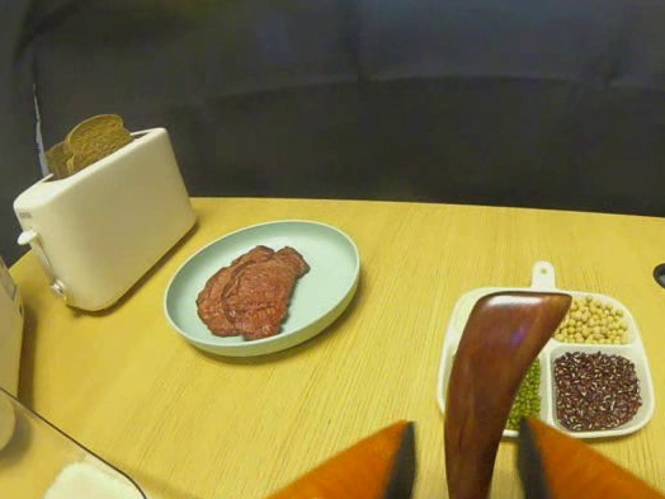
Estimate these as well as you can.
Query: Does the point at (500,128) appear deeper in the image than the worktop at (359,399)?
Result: yep
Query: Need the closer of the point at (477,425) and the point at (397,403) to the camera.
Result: the point at (477,425)
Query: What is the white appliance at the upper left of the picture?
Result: A toaster
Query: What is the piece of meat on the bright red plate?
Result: The plate under the meat is pale green, not bright red, and the meat looks like a cooked steak.
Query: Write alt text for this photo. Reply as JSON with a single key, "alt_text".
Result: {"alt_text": "A gripper holds a dark reddish-brown wooden object over a table set with a plate of meat, a kitchen appliance and a divided dish of beans."}
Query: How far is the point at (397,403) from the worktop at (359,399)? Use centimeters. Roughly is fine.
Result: 3 centimeters
